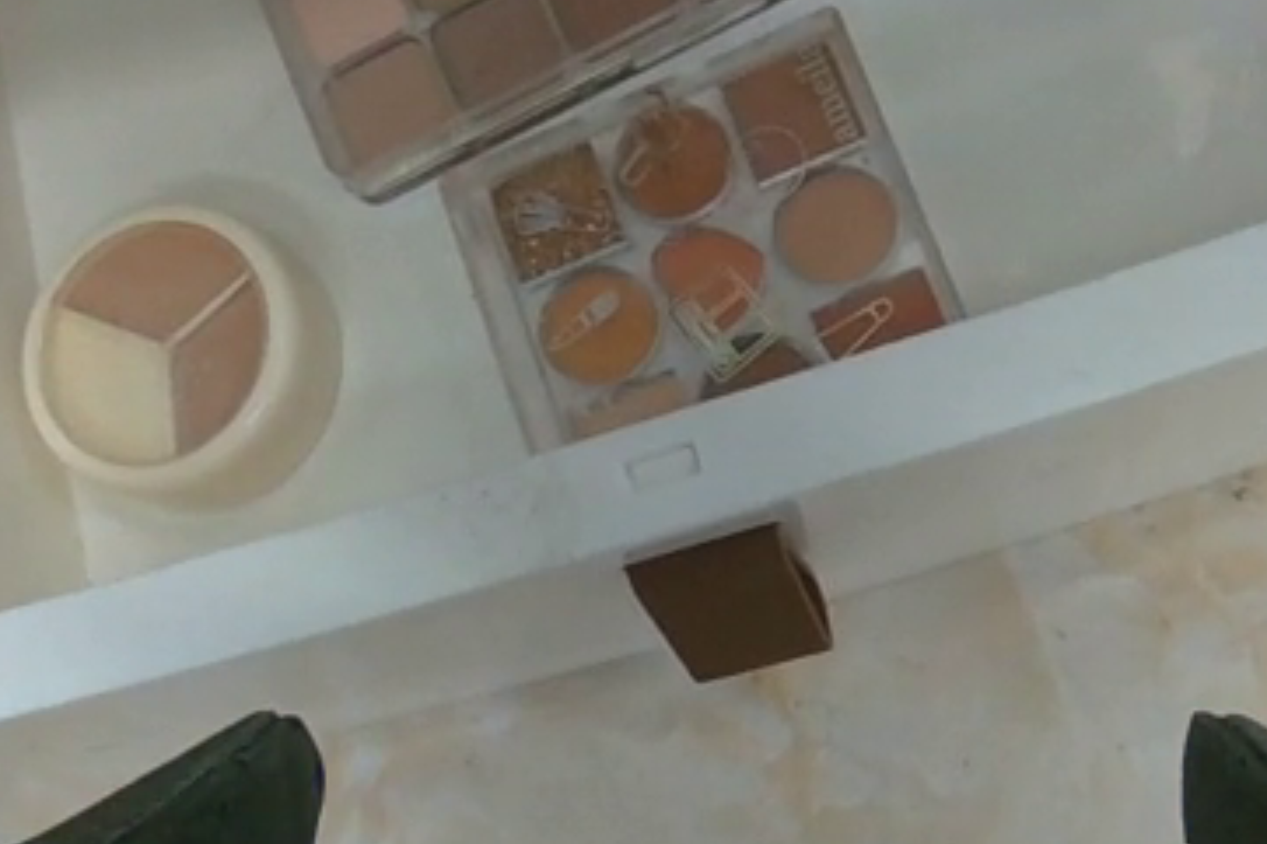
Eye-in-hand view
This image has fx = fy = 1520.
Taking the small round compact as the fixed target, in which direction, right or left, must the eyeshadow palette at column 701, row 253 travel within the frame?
left
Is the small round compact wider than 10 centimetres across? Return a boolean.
false
